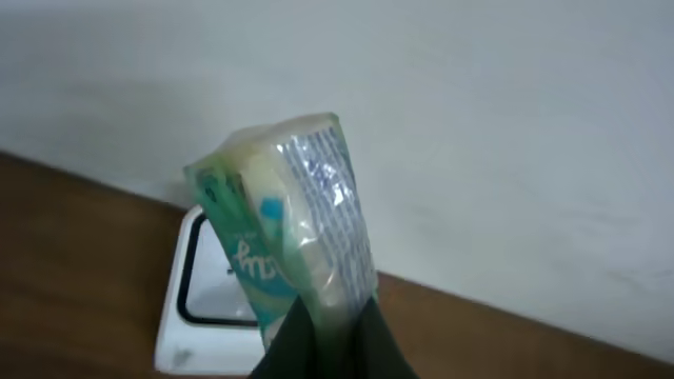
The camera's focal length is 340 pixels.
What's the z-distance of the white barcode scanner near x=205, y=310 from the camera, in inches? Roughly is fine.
10 inches

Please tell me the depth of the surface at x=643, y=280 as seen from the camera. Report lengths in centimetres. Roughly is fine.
36 centimetres

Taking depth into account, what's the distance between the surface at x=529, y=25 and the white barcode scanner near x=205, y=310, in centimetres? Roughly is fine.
28 centimetres

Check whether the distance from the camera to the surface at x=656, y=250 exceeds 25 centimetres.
Yes

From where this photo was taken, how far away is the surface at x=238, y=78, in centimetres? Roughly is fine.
24 centimetres

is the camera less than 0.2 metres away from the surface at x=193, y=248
No

